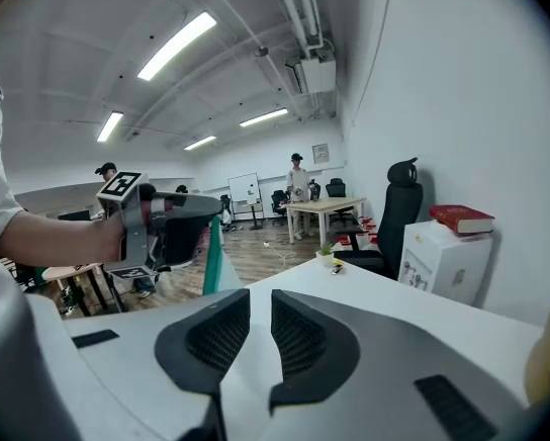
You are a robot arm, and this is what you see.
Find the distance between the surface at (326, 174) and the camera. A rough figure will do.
Roughly 4.7 metres

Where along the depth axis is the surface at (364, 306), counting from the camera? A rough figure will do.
Roughly 0.3 metres

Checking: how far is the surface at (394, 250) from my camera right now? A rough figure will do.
Roughly 0.9 metres

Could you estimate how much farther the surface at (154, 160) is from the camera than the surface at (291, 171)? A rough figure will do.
Roughly 1.0 metres

